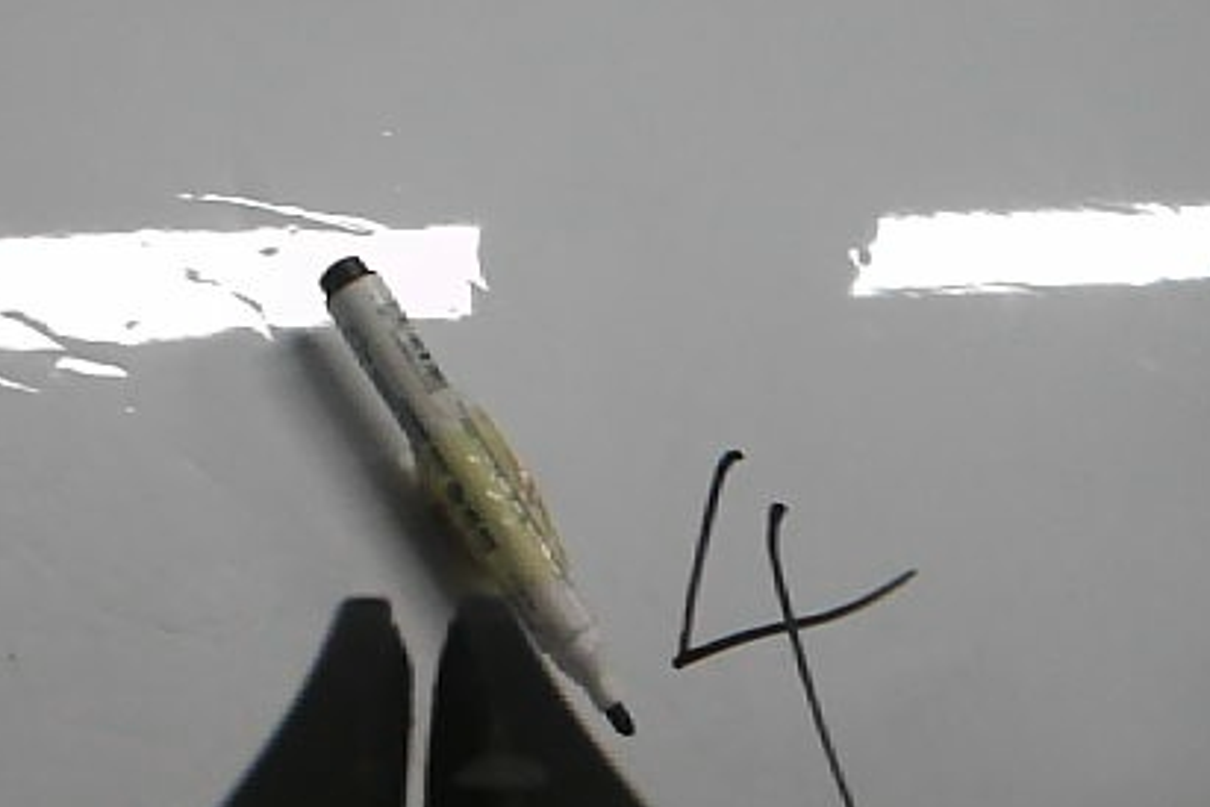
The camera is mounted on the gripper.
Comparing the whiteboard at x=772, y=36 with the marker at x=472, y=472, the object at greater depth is the whiteboard.
